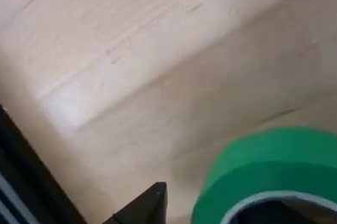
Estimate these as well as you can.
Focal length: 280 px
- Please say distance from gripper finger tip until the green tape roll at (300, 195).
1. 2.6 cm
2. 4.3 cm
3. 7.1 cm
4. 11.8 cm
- 2
